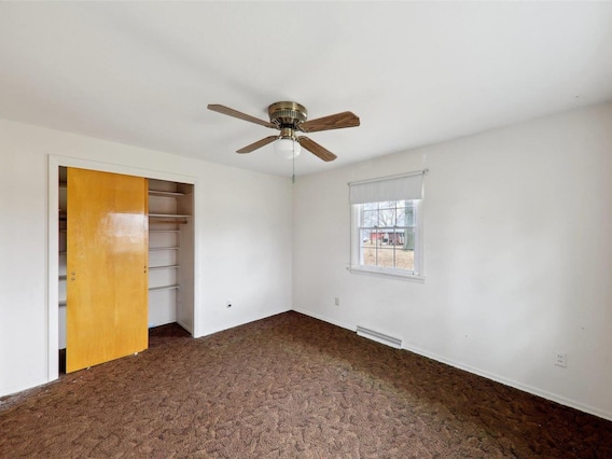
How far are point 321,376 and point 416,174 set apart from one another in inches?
98.4

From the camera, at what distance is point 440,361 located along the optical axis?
2809mm

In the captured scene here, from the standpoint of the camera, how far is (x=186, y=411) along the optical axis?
2.18 metres

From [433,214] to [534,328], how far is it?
1.39m

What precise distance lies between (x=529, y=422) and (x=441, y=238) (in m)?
1.69

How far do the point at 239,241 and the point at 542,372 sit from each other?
12.7ft

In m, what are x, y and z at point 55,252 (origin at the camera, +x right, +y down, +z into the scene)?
(-2.48, 0.23, 2.70)

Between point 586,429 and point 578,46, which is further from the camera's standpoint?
point 586,429

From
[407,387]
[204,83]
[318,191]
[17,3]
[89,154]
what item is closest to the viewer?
[17,3]

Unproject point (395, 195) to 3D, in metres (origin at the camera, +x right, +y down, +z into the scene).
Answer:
(1.16, -0.43, 3.22)

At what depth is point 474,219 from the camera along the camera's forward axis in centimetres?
259

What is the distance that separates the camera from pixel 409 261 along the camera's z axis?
3.19 metres

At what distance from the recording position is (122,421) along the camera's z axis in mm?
2088

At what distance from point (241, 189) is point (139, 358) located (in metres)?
2.57

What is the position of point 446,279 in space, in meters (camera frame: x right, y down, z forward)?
(1.58, 0.56, 2.78)

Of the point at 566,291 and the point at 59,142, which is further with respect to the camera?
the point at 59,142

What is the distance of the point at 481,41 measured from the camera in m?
1.31

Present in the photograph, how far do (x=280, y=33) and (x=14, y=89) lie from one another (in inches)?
80.3

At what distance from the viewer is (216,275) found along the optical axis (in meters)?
3.87

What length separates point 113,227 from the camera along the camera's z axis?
307cm

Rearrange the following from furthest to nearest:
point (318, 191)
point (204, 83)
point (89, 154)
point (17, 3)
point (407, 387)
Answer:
point (318, 191), point (89, 154), point (407, 387), point (204, 83), point (17, 3)

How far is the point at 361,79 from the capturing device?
1667mm
